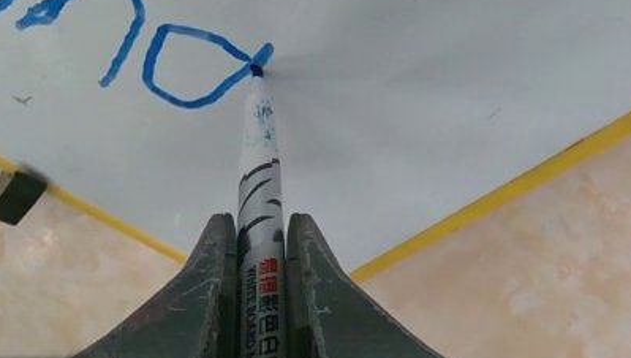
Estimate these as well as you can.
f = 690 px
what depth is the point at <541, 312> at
36.1 cm.
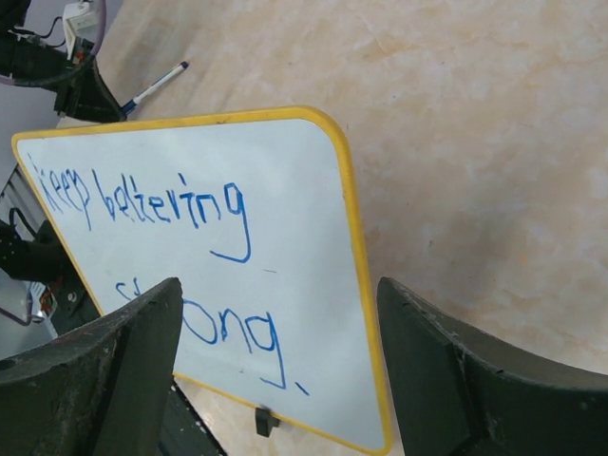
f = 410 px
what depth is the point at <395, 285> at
13.4 cm.
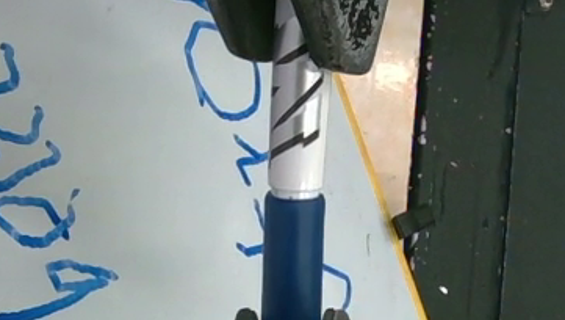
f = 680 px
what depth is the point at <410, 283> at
37.2 cm.
